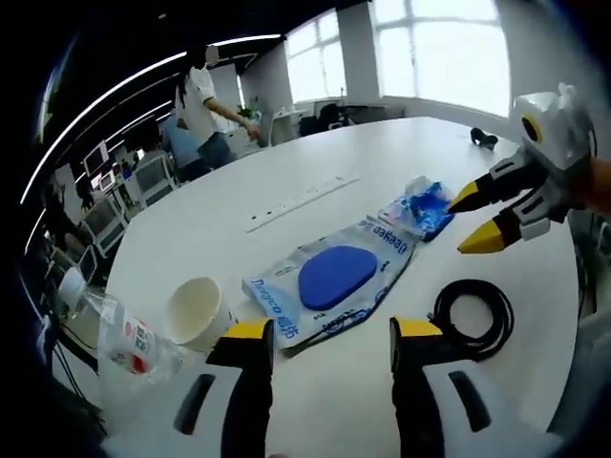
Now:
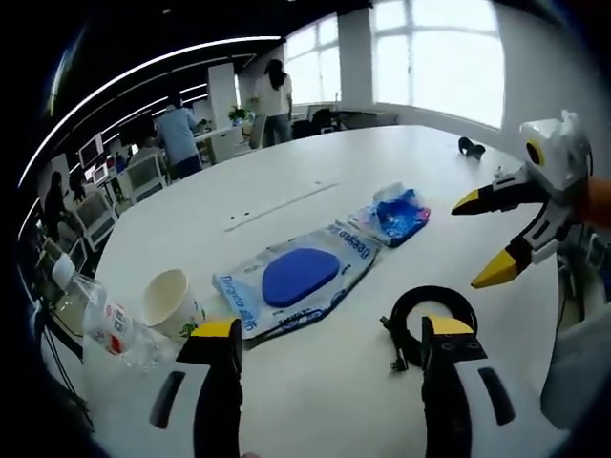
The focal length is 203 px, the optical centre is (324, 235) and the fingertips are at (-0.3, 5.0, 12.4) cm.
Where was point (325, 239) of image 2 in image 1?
[358, 235]
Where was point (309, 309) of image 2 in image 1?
[353, 310]
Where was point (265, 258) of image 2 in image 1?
[298, 258]
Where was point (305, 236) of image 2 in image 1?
[336, 233]
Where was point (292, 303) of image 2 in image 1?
[333, 305]
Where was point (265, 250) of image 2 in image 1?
[297, 250]
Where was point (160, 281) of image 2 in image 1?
[186, 290]
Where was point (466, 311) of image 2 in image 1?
[502, 304]
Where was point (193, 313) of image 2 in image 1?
[227, 324]
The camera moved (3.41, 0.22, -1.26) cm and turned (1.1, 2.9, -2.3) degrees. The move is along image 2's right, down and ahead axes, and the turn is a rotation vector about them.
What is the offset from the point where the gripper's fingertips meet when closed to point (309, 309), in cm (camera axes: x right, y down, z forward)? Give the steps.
Same point in image 1: (353, 310)
Lens distortion: small
With the camera's turn undone = (353, 310) rotated by (-1.1, -2.9, 2.3) degrees = (340, 315)
Shift in x = 340 - 309 = 31 px
Pixels from centre = 340 - 324 = 16 px
Depth = (focal length × move right - pixels from centre × move ahead) / shift = (203 × 3.41 - 16 × (-1.26)) / 31 = (692.23 - (-20.16)) / 31 = 712.39 / 31 = 23.0 cm
Right of the camera ≈ -1.7 cm
Down from the camera ≈ 8.9 cm
From the fingertips = (right, down, depth) - fingertips = (-1.7, 8.9, 23.0) - (-0.3, 5.0, 12.4) = (-1.4, 3.9, 10.6) cm
Between the fingers? no
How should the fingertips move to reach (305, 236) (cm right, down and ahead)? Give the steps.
Same point in image 1: (336, 233)
Lens distortion: small
With the camera's turn undone = (336, 233) rotated by (-1.1, -2.9, 2.3) degrees = (326, 237)
Shift in x = 326 - 305 = 21 px
Pixels from centre = 326 - 324 = 2 px
Depth = (focal length × move right - pixels from centre × move ahead) / shift = (203 × 3.41 - 2 × (-1.26)) / 21 = (692.23 - (-2.52)) / 21 = 694.75 / 21 = 33.1 cm
Right of the camera = (x - centre x) × depth / focal length = (305 - 324) × 33.1 / 203 = -3.1 cm
Down from the camera = (y - centre y) × depth / focal length = (236 - 235) × 33.1 / 203 = 0.2 cm
From the fingertips = (right, down, depth) - fingertips = (-3.1, 0.2, 33.1) - (-0.3, 5.0, 12.4) = (-2.8, -4.8, 20.7) cm
Between the fingers? no
